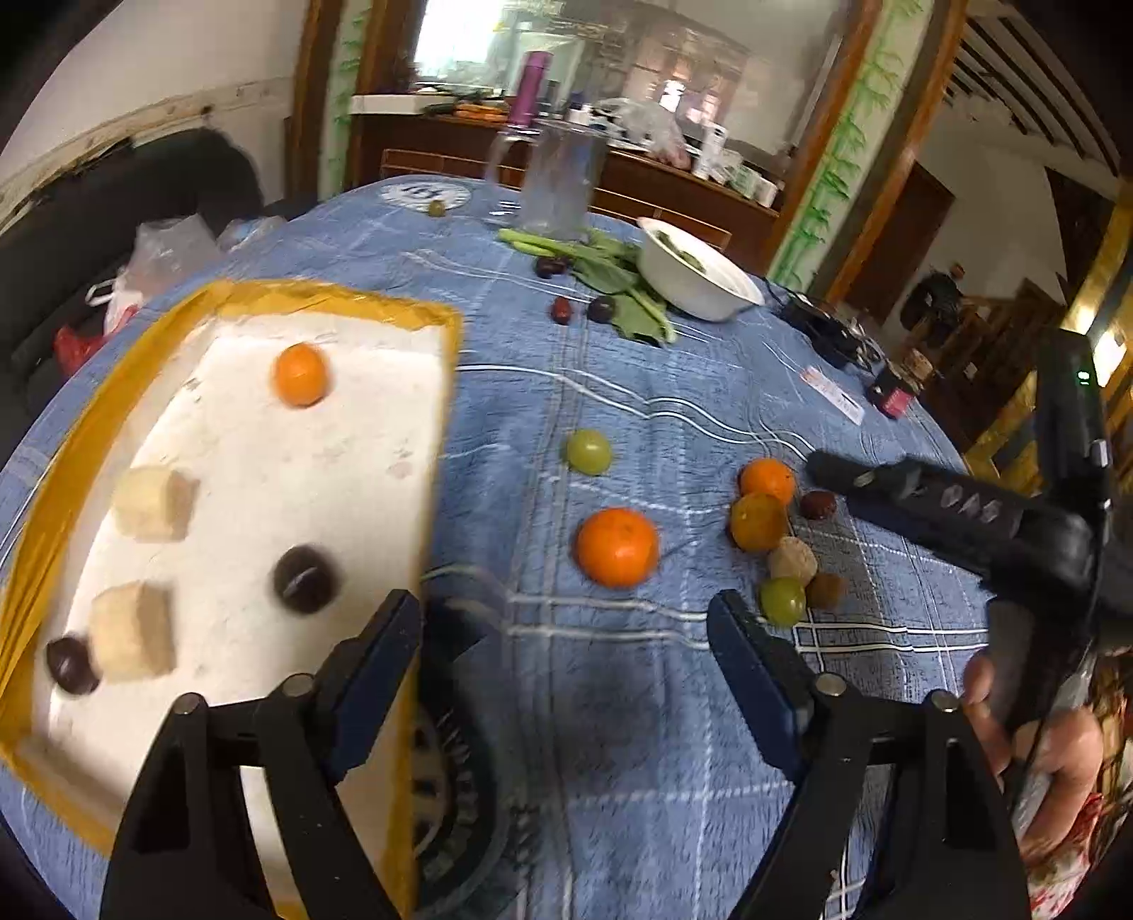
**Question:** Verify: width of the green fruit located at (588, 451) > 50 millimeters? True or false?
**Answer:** False.

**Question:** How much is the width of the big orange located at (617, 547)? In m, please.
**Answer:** Roughly 0.038 meters.

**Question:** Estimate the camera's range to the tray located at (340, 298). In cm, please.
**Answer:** Maybe 22.7 centimeters.

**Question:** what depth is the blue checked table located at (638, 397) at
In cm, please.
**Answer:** Estimated at 28.8 centimeters.

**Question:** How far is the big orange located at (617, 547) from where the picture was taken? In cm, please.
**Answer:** 17.8 centimeters.

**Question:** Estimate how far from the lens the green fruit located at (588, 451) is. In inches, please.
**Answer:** Looks like 8.9 inches.

